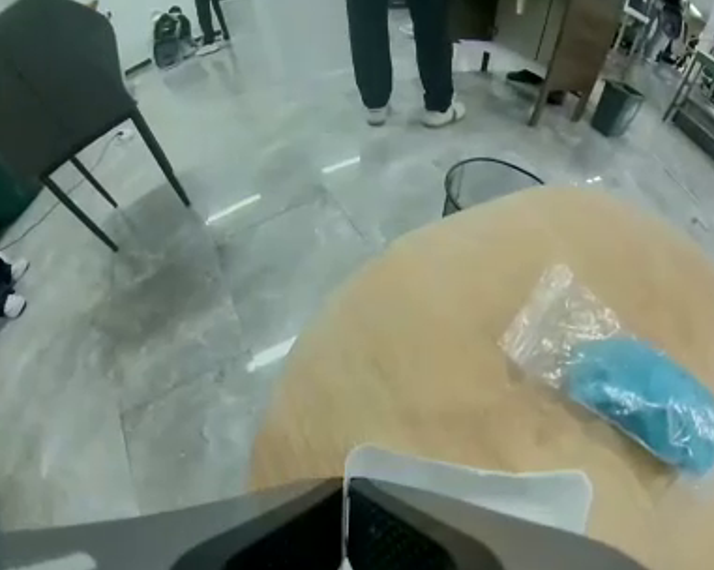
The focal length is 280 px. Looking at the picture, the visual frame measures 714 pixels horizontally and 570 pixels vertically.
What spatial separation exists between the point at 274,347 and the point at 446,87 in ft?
3.720

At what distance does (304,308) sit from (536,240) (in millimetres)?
572

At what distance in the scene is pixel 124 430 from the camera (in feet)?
1.726

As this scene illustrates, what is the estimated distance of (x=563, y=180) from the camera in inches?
38.19

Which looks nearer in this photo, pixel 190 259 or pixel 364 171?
pixel 190 259

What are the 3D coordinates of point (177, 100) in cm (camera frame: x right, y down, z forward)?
(-129.7, -143.1, 178.5)

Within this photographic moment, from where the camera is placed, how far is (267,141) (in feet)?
3.891

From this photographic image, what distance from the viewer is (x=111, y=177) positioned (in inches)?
48.97

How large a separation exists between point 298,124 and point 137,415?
129.5 cm

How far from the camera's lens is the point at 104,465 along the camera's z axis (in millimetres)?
471

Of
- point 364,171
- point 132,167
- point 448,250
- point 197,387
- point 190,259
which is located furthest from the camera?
point 132,167

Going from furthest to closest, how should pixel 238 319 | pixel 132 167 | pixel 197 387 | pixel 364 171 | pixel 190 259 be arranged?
pixel 132 167 > pixel 364 171 > pixel 190 259 > pixel 238 319 > pixel 197 387

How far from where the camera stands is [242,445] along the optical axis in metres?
0.510

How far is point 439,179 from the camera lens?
959 mm

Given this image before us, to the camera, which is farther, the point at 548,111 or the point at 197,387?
the point at 548,111

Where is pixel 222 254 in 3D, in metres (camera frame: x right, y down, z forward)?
(-0.405, -0.103, 0.819)

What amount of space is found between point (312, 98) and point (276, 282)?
1.210m

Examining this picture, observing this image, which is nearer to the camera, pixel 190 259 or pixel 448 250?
pixel 448 250

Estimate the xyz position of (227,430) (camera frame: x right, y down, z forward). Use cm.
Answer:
(-28.5, 30.8, 52.8)

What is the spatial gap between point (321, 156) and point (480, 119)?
0.788 metres

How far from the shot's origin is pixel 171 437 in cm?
51.8

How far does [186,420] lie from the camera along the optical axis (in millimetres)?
541

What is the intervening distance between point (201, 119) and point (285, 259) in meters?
1.325
